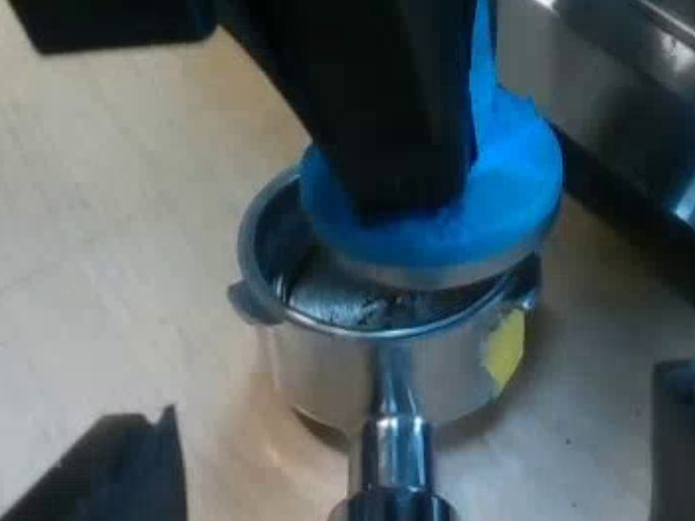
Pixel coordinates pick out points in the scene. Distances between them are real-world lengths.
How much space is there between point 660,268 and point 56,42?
0.649 ft

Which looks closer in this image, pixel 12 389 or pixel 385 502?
pixel 385 502

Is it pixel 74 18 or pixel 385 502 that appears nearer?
pixel 74 18

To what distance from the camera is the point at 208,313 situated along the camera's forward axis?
0.927 ft

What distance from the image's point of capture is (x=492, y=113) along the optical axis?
8.63 inches

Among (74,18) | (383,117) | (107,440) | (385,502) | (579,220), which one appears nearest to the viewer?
(107,440)

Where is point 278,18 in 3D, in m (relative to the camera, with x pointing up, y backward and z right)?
(0.036, -0.179, -0.010)

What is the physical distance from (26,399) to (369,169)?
0.10 m

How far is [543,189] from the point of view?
0.725ft

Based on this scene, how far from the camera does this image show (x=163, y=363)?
27.3 cm

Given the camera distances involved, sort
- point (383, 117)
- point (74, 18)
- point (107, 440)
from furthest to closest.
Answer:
1. point (383, 117)
2. point (74, 18)
3. point (107, 440)

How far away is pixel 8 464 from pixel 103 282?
50mm

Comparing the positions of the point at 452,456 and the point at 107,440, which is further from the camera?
the point at 452,456

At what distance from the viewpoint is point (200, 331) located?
0.917 feet

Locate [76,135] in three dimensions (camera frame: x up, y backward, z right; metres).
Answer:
(0.033, -0.319, -0.071)

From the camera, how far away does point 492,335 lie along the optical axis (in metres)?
0.24

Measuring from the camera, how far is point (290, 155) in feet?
1.04

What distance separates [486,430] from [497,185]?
7.0cm

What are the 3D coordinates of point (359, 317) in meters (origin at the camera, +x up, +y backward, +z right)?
(-0.011, -0.236, 0.002)

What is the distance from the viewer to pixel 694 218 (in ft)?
0.89

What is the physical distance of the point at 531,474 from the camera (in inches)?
10.16

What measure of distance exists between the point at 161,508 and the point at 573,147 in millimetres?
203

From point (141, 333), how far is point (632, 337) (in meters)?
0.11
